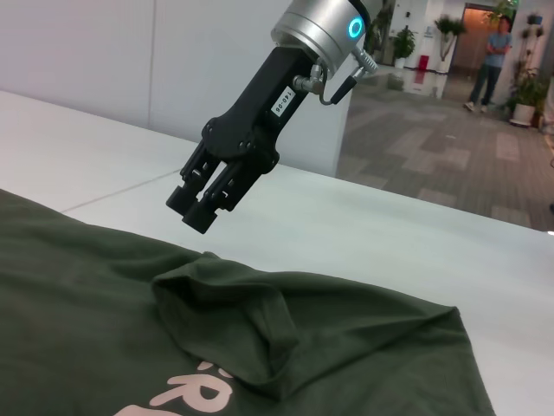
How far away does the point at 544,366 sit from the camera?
0.461 meters

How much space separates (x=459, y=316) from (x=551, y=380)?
3.40 inches

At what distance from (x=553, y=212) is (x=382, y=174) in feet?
3.818

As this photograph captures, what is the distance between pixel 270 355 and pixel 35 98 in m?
0.978

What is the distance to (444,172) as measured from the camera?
4.223 metres

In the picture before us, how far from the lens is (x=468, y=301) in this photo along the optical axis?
55.4 centimetres

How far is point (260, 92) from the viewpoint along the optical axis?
43.5cm

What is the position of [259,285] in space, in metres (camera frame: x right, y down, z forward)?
(-0.010, 0.060, 0.426)

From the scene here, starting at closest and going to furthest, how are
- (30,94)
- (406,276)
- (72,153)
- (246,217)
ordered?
(406,276), (246,217), (72,153), (30,94)

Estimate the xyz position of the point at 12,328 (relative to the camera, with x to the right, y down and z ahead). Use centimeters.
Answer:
(-19.4, 8.8, 40.0)

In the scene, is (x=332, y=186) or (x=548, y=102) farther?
(x=548, y=102)

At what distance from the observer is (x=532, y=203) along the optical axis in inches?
148.23

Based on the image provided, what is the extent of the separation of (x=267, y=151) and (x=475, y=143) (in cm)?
560.1

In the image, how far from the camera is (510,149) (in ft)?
18.137

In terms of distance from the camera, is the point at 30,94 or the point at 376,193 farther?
the point at 30,94

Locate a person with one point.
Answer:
[490,53]

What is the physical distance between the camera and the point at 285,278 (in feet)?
1.451

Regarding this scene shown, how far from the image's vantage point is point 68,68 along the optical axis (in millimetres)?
1097
